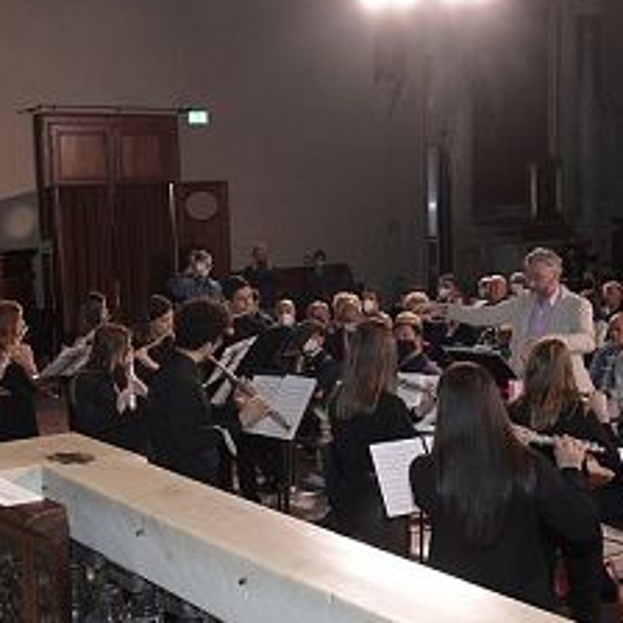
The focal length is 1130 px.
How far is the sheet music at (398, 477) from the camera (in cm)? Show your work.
Endpoints: (399, 439), (399, 517)
Actual size ≈ 30.1 cm
Size in the image = 517 − 439 = 78 px
Depth = focal length × actual size ÷ size in the image = 1130 × 30.1 ÷ 78 = 436.1 cm
